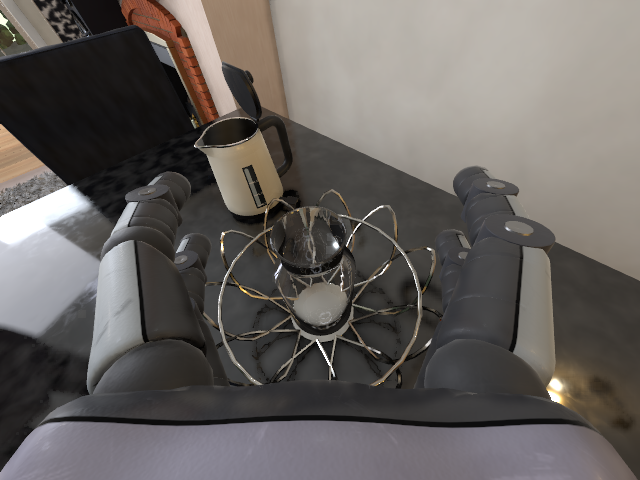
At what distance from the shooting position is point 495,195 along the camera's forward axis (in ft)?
0.30

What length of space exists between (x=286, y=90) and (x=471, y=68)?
1082 mm

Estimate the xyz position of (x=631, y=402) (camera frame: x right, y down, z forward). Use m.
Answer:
(0.443, 0.231, 0.351)

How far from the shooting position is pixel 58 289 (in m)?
0.55

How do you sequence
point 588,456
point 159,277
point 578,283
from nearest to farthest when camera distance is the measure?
point 588,456, point 159,277, point 578,283

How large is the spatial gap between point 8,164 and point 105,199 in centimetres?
311.5

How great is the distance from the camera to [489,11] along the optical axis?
0.70 meters

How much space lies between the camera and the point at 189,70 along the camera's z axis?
60.04 inches

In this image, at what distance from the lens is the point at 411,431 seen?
0.096ft

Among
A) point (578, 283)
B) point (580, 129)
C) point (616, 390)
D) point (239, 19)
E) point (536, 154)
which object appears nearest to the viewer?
point (616, 390)

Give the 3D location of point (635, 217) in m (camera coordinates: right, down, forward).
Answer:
(0.943, -0.067, 0.738)

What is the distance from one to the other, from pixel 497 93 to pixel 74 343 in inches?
50.39

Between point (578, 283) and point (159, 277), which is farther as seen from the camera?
point (578, 283)

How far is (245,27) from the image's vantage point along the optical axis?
1.22m

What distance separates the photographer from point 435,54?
0.86m

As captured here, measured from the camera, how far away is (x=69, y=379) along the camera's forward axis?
1.405 feet

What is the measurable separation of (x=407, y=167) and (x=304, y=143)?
627 millimetres

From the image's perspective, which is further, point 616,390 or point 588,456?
point 616,390

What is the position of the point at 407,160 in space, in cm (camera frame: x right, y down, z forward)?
(42.6, -38.7, 120.3)

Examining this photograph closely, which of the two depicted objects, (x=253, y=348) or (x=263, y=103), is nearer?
(x=253, y=348)

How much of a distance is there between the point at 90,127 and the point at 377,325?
1.04m

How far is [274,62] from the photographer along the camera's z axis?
55.76 inches

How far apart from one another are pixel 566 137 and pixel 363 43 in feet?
2.63
